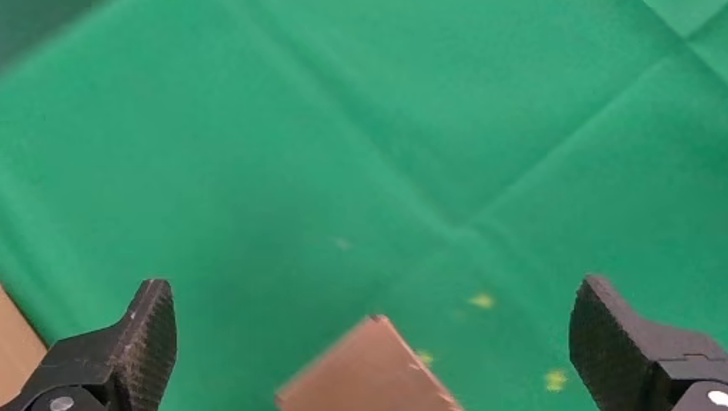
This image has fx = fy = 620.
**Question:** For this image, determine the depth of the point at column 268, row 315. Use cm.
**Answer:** ~42.2 cm

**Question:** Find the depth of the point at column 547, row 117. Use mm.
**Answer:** ~485 mm

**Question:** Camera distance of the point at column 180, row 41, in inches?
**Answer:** ~17.9 in

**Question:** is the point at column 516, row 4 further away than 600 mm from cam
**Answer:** No

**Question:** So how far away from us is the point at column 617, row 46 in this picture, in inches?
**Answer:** ~20.0 in

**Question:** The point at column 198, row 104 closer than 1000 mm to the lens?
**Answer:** Yes

